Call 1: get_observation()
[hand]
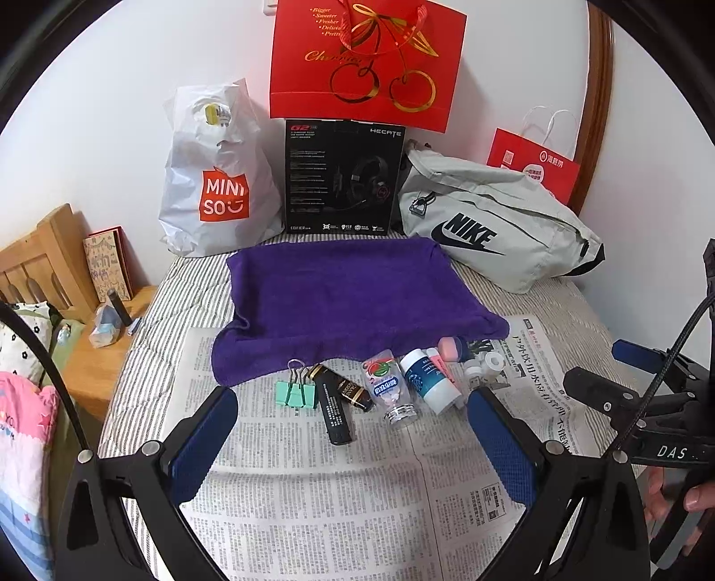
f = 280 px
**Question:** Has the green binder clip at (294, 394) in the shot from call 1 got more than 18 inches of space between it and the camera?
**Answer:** no

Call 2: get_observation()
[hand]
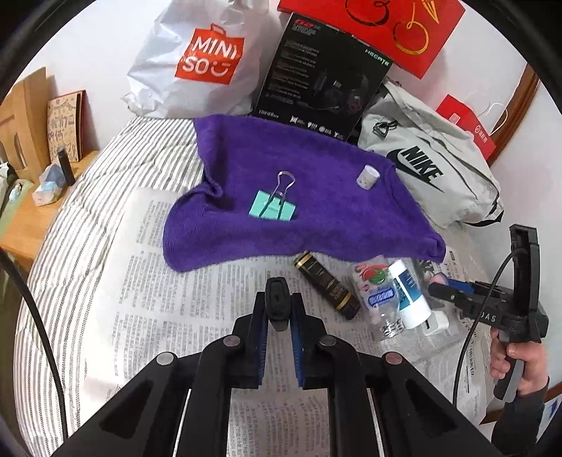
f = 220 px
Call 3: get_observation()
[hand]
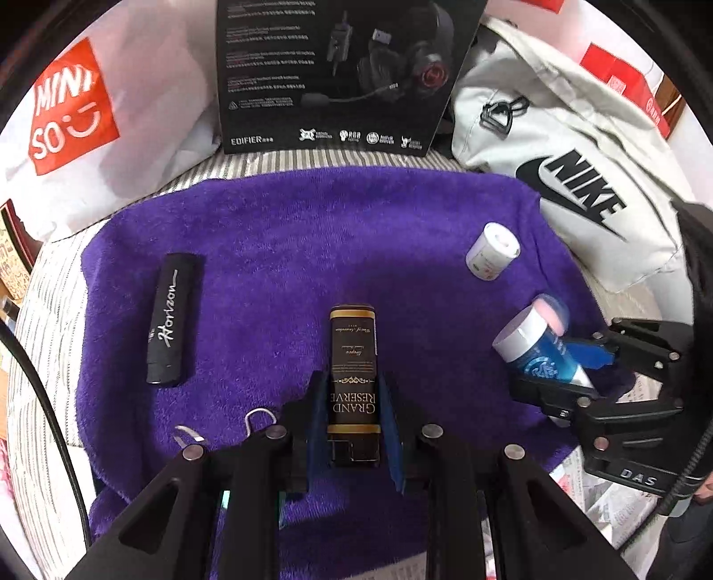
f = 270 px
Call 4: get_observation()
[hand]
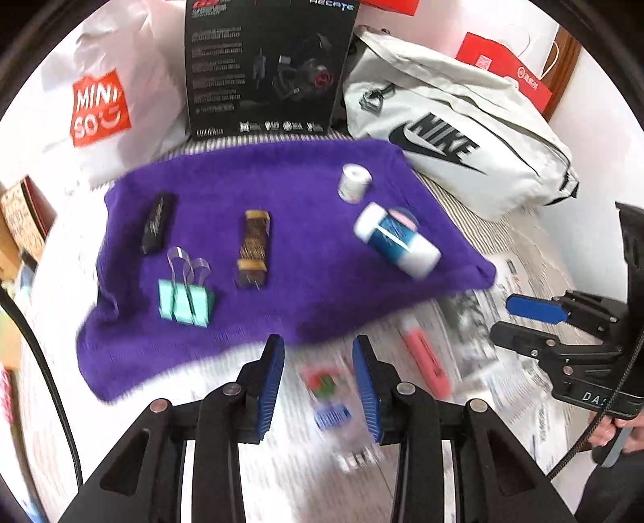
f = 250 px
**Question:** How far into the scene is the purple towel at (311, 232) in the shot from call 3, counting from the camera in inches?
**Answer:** 6.7 inches

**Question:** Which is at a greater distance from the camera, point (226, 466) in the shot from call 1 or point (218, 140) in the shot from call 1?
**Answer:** point (218, 140) in the shot from call 1

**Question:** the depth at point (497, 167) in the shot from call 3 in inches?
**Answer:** 8.8 inches

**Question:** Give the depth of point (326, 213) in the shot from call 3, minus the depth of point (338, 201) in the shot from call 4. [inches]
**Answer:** -3.3 inches

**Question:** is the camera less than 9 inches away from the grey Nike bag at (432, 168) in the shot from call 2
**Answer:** no

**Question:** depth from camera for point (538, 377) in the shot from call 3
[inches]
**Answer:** 4.8 inches

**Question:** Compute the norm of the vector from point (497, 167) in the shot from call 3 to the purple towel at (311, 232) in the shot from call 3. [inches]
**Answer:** 8.1 inches

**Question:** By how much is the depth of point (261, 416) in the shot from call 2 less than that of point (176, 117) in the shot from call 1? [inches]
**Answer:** 5.9 inches

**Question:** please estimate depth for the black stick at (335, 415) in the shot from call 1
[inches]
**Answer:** 10.2 inches

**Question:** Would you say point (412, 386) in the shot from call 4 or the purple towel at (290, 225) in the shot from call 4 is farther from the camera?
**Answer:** the purple towel at (290, 225) in the shot from call 4

